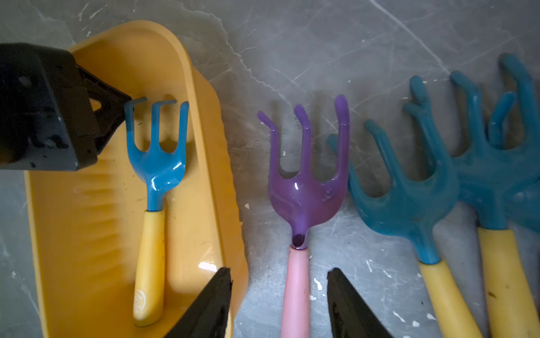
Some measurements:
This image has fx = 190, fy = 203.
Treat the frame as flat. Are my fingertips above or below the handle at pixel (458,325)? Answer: above
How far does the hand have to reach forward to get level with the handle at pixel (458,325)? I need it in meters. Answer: 0.013 meters
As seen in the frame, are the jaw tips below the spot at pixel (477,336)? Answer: no
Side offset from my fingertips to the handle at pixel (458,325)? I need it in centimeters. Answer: 12.9 centimeters right
